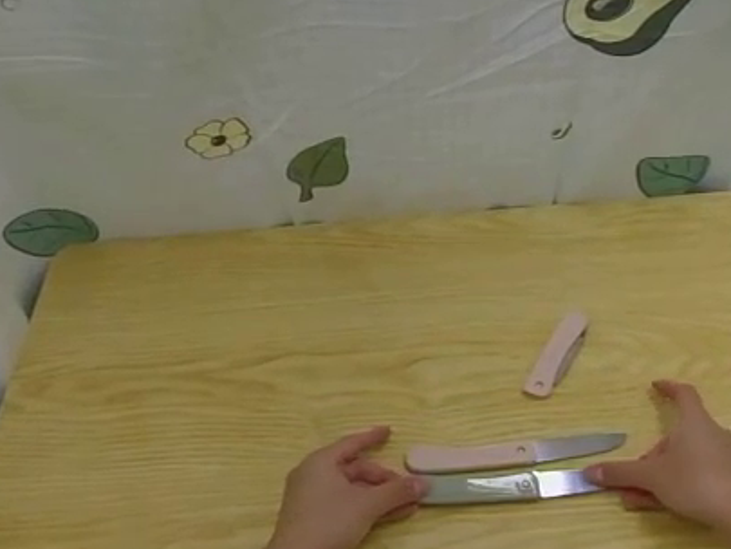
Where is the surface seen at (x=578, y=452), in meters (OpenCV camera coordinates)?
(0.164, 0.152, 0.648)

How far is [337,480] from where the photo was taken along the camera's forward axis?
585 millimetres

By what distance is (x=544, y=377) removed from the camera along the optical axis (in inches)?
26.78

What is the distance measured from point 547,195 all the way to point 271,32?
0.345 metres

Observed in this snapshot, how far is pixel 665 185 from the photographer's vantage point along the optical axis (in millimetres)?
789

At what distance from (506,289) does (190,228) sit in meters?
0.331

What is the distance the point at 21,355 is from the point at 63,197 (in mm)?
168

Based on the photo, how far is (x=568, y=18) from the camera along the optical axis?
2.025ft

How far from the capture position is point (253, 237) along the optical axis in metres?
0.841

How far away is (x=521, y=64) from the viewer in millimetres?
654

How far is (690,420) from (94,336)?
519mm

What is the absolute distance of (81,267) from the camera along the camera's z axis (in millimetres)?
834

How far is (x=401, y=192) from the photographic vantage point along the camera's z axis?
80.3 cm

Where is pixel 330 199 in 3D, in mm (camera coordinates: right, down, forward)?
(-35, -83, 816)

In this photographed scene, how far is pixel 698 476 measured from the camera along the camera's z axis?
20.88 inches

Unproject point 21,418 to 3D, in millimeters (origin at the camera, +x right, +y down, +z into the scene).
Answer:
(-297, 136, 730)
